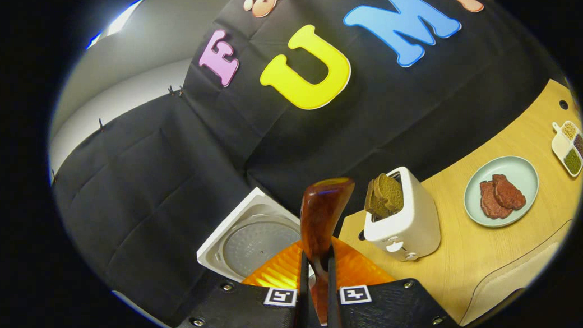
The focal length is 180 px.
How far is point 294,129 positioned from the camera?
0.713 m

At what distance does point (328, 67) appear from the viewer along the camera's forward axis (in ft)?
1.729

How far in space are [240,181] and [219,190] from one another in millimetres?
179

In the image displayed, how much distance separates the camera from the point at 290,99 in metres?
0.649

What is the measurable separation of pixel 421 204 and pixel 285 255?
34.2 centimetres

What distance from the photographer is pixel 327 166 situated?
2.410 feet

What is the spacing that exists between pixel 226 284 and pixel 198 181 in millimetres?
1036

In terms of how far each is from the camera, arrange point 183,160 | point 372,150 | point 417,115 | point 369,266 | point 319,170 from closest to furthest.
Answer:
point 369,266
point 417,115
point 372,150
point 319,170
point 183,160

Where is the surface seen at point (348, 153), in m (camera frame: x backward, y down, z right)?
(-0.661, -0.046, 0.215)

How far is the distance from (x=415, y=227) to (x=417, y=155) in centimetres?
39.0

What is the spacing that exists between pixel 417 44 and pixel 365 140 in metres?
0.444

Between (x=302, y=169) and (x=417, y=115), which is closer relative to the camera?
(x=417, y=115)

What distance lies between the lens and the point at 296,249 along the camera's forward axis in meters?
0.118

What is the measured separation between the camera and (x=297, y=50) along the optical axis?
54.3cm

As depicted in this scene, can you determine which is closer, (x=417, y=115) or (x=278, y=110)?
(x=417, y=115)

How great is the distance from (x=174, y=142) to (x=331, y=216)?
112.0 centimetres

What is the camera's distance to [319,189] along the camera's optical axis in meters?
0.090

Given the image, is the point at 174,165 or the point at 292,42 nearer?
the point at 292,42

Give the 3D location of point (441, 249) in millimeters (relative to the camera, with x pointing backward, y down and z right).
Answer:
(-259, 231, 332)

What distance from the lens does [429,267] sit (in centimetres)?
25.1

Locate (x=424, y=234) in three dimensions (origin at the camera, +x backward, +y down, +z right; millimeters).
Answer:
(-261, 164, 257)

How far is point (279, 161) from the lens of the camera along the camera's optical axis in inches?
32.82

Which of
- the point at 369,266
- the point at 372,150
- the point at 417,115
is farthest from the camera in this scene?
the point at 372,150
